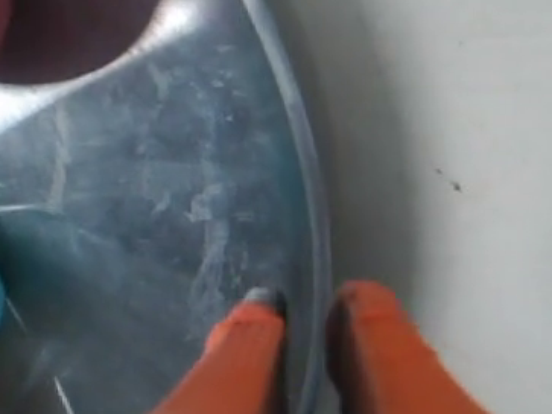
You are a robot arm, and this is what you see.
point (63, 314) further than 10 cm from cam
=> yep
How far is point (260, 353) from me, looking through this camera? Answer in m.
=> 0.095 m
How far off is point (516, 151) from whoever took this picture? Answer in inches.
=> 6.0 in
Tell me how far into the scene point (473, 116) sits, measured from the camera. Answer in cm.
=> 15.3 cm
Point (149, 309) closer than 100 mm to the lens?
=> nope
